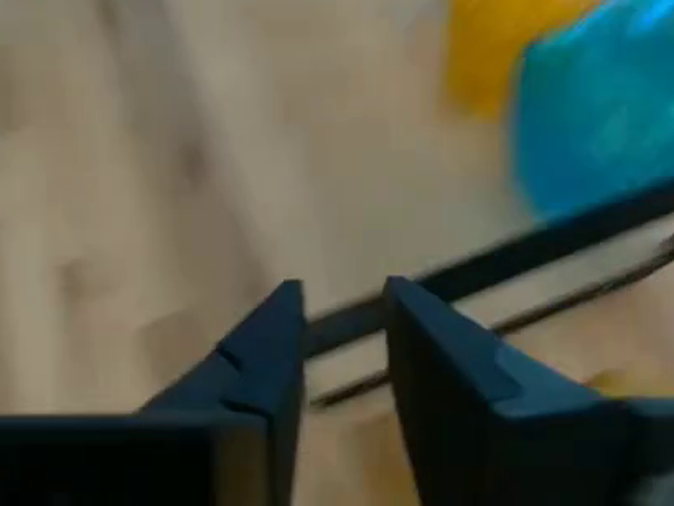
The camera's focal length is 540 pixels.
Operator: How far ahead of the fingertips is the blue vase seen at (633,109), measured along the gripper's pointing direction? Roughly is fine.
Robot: 100 mm
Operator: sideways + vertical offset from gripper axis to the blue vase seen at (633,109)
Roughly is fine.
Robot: right by 113 mm, up by 22 mm
